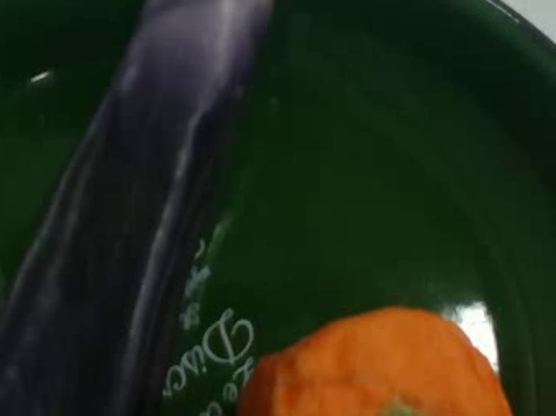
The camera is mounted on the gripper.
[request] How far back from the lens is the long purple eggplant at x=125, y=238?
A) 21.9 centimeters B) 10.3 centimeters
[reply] A
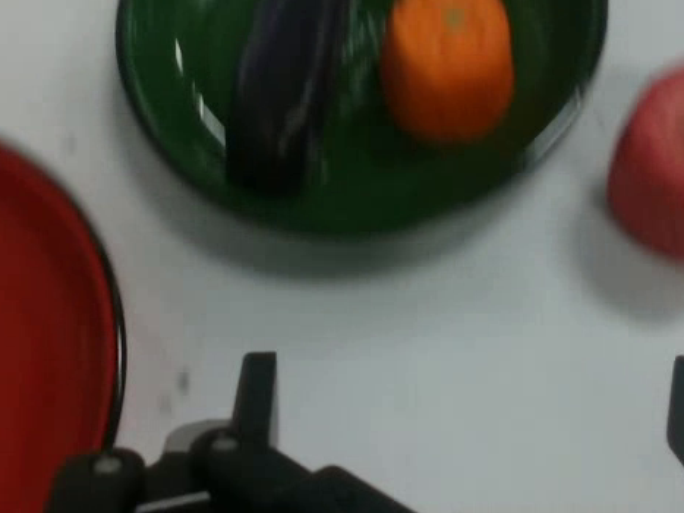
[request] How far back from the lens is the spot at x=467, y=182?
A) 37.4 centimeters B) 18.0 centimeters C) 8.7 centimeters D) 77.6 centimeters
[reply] A
